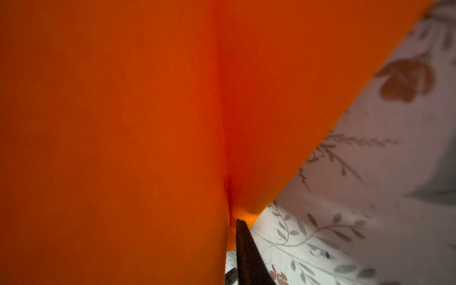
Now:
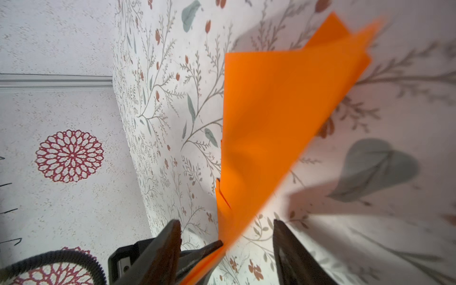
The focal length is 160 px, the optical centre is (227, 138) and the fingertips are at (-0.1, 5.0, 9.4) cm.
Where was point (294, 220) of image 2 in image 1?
[340, 226]
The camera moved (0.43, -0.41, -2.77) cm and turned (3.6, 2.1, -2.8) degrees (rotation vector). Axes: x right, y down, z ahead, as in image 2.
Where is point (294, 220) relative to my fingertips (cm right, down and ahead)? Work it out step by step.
Match in image 1: (340, 226)
Lens distortion: small
With the camera's turn undone = (340, 226) rotated by (-3.6, -2.1, 2.8) degrees = (331, 243)
Shift in x = 331 - 294 = 37 px
Pixels from centre = 331 - 227 = 104 px
Depth = (focal length * move right - pixels from centre * move ahead) / shift = (160 * 0.43 - 104 * (-2.77)) / 37 = (68.8 - (-288.08)) / 37 = 356.88 / 37 = 9.6 cm
Right of the camera: about 4.1 cm
Down from the camera: about 4.7 cm
From the fingertips = (right, down, depth) - fingertips = (4.1, 4.7, 9.6) - (-0.1, 5.0, 9.4) = (4.2, -0.3, 0.2) cm
Between the fingers? maybe
